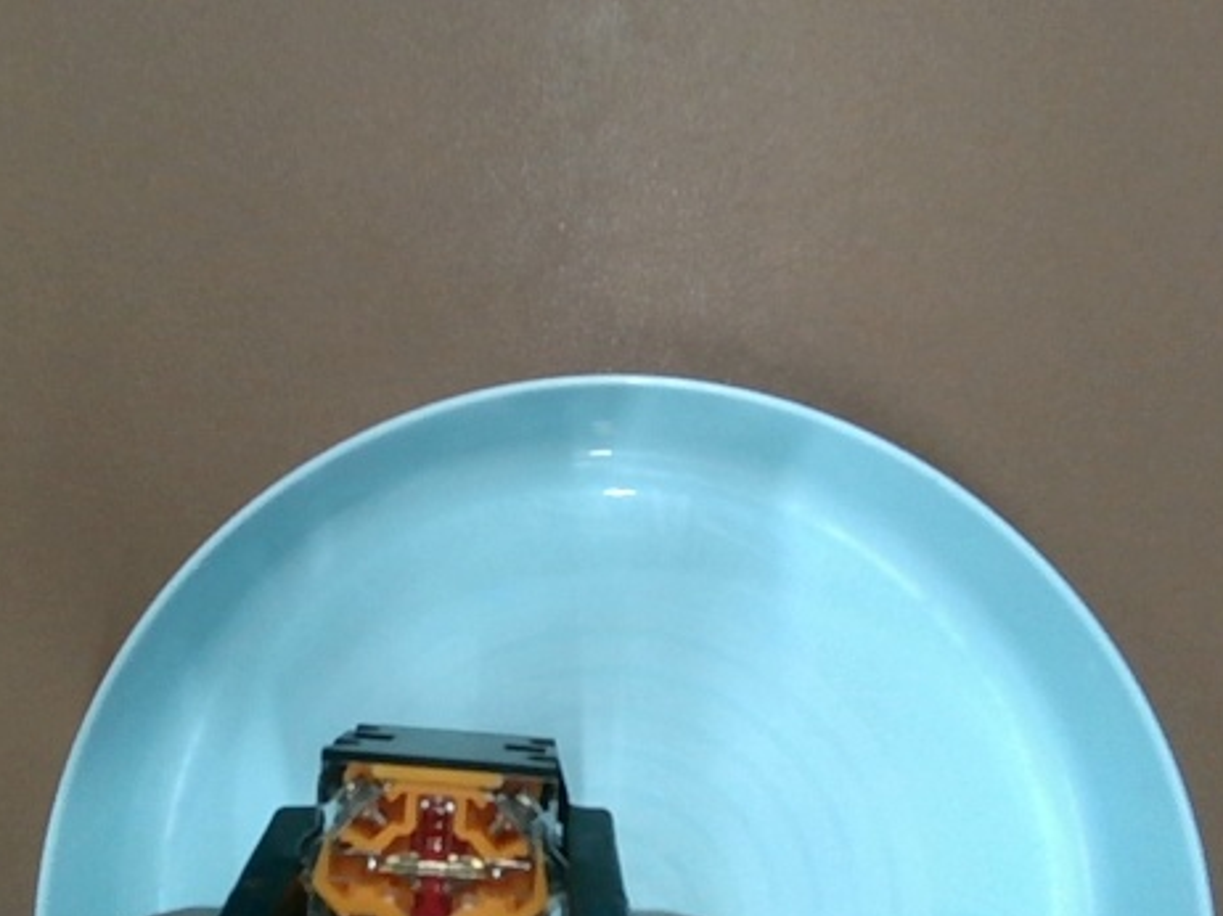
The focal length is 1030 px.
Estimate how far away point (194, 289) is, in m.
0.184
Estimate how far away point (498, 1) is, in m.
0.183
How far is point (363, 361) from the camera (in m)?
0.182
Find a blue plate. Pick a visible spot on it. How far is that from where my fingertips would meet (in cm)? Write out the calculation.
Where the fingertips would meet: pixel (438, 905), depth ≈ 16.4 cm
Blue plate: pixel (861, 737), depth ≈ 17.2 cm
Forward = object depth - fingertip depth = 17.2 - 16.4 = 0.8 cm
Right of the fingertips ≈ 7.1 cm
Down from the fingertips ≈ -2.5 cm
Straight-line distance = sqrt(forward^2 + right^2 + down^2) = sqrt(0.8^2 + 7.1^2 + (-2.5)^2) = 7.6 cm
